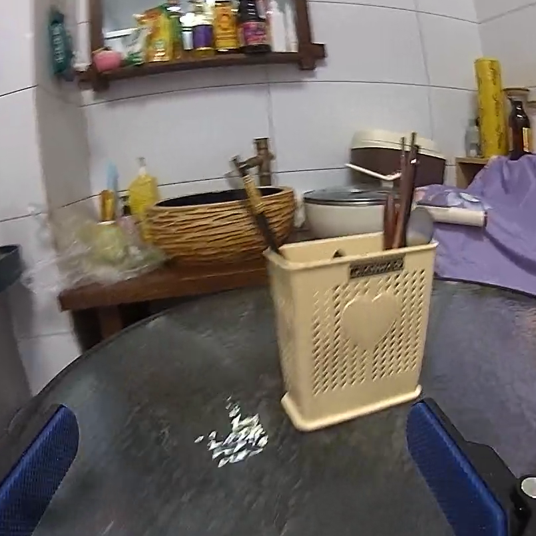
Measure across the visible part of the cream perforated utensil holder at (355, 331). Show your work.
True span ≈ 17.1 cm
Opposite edges: (349, 236), (369, 413)
Span in the image = √((369 − 349)² + (413 − 236)²) = 178 px
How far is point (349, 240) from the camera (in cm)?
38.0
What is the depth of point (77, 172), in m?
1.08
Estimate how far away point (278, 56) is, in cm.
110.2
